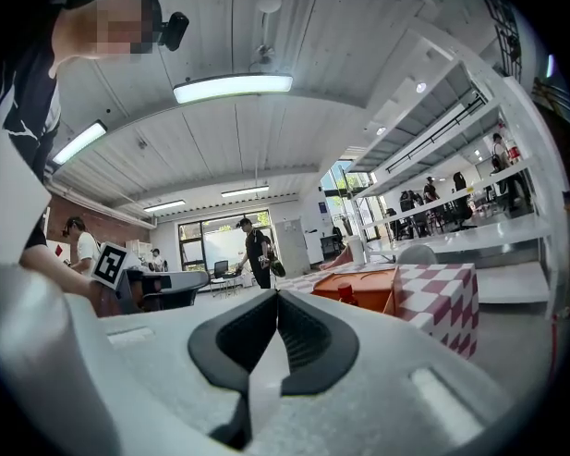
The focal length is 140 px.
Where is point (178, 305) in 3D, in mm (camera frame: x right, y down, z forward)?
(-168, 126, 175)

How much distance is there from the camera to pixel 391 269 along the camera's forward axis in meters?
0.378

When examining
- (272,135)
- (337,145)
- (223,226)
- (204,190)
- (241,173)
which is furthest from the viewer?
(223,226)

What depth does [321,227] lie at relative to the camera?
5231 millimetres

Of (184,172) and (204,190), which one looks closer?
(184,172)

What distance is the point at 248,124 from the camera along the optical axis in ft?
5.945

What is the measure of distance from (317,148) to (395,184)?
1873 millimetres

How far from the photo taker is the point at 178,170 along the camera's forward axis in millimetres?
2305

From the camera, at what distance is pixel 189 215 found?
14.491 feet

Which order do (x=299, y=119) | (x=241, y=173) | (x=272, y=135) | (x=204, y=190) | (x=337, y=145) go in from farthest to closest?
(x=204, y=190), (x=241, y=173), (x=337, y=145), (x=272, y=135), (x=299, y=119)

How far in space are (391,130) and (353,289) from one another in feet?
5.490

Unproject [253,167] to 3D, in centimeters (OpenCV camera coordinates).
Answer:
(-72.4, -138.7, 301.6)

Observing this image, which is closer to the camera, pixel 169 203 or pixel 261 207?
pixel 169 203

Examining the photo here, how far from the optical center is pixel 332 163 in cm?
301.2

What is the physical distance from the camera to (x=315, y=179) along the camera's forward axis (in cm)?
388.8

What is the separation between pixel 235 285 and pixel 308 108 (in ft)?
16.184

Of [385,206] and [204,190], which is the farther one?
[385,206]

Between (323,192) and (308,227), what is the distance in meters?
1.691

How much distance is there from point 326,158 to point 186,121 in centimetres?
291.5

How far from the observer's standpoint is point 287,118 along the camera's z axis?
187.5 centimetres

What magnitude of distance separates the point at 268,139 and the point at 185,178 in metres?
2.035

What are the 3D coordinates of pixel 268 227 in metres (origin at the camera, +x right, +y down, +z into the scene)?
(-0.608, -0.032, 5.065)

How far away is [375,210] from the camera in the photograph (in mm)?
6076
